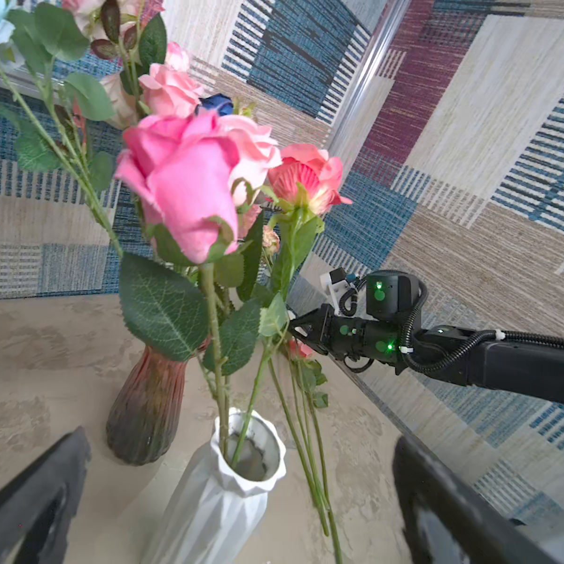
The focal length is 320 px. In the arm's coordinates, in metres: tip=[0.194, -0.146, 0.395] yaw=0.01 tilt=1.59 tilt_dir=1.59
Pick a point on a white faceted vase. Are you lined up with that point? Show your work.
White faceted vase: pixel (218, 504)
Where the gripper would land, going straight down: below the image
Error right in the image ≈ 0.051 m
Error up in the image ≈ 0.094 m
Image right, in the arm's axes = (cos(yaw), sin(yaw)) = (cos(0.01), sin(0.01)) = (1.000, 0.010)
Image up, in the arm's axes = (-sin(yaw), cos(yaw)) = (-0.010, 1.000)
Move = error right * image right + error up * image up = 0.051 * (1.000, 0.010) + 0.094 * (-0.010, 1.000) = (0.050, 0.095) m
Target = tip + move = (0.194, -0.146) + (0.050, 0.095) = (0.244, -0.051) m
Distance to move = sqrt(0.050^2 + 0.095^2) = 0.107 m
Lined up (within 0.02 m)? 0.107 >= 0.02, so no
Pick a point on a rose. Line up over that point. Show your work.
Rose: pixel (178, 161)
Where the gripper would land, going straight down: below the image
Error right in the image ≈ -0.044 m
Error up in the image ≈ 0.056 m
Image right, in the arm's axes = (cos(yaw), sin(yaw)) = (cos(0.01), sin(0.01)) = (1.000, 0.010)
Image up, in the arm's axes = (-sin(yaw), cos(yaw)) = (-0.010, 1.000)
Move = error right * image right + error up * image up = -0.044 * (1.000, 0.010) + 0.056 * (-0.010, 1.000) = (-0.045, 0.056) m
Target = tip + move = (0.194, -0.146) + (-0.045, 0.056) = (0.149, -0.090) m
Distance to move = sqrt((-0.045)^2 + 0.056^2) = 0.072 m
Lined up to begin with (within 0.02 m)? 0.072 >= 0.02, so no
